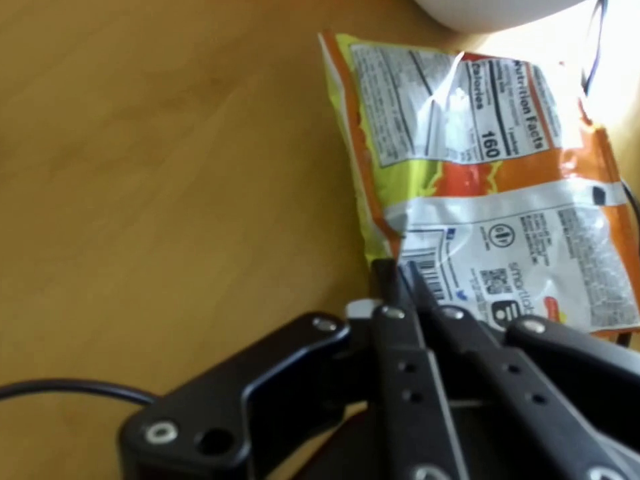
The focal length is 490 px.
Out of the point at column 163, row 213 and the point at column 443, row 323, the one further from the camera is the point at column 163, row 213.
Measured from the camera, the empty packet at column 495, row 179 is 175 millimetres away.
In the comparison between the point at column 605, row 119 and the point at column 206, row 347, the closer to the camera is the point at column 206, row 347.
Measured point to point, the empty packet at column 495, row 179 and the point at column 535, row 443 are 114 millimetres apart.
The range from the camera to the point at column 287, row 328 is 119 millimetres.
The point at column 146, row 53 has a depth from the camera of 169 millimetres.
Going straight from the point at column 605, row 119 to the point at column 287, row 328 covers 245 millimetres.
